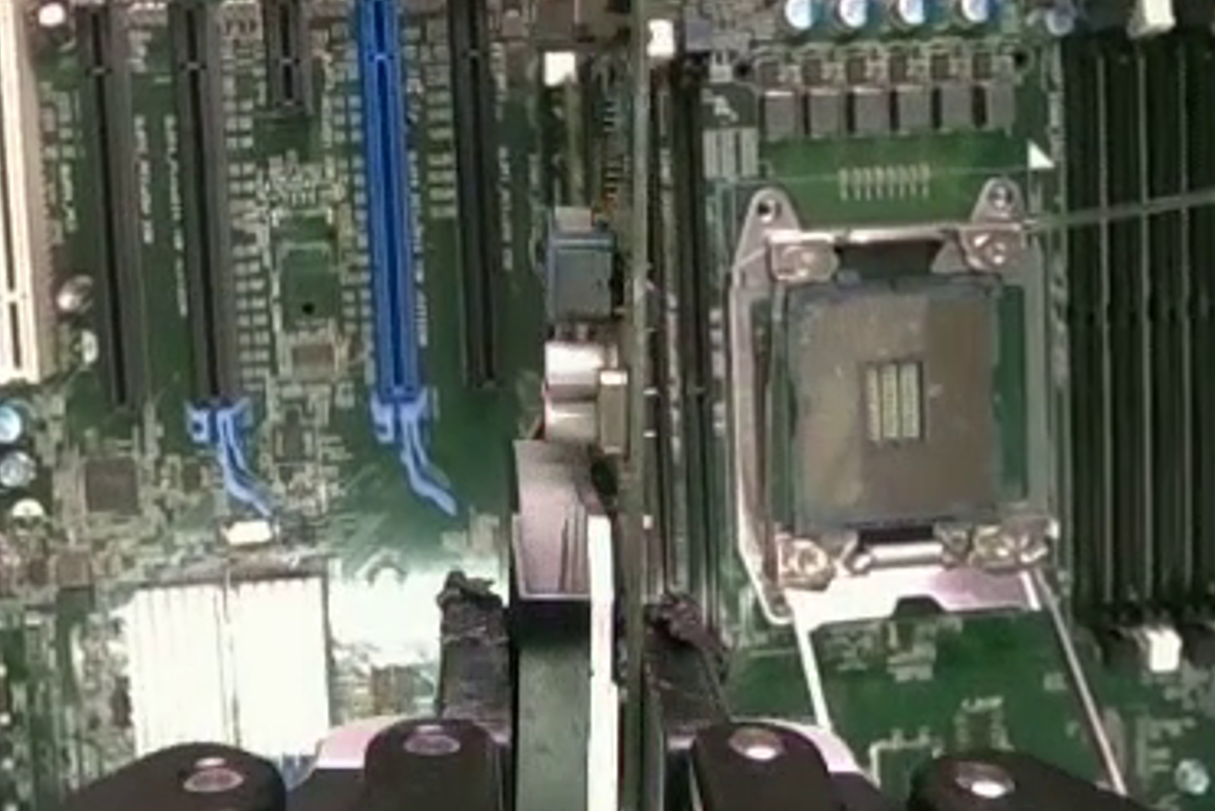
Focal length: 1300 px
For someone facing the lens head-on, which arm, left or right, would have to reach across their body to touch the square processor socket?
Right
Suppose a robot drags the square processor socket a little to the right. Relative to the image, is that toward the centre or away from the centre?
Away from the centre
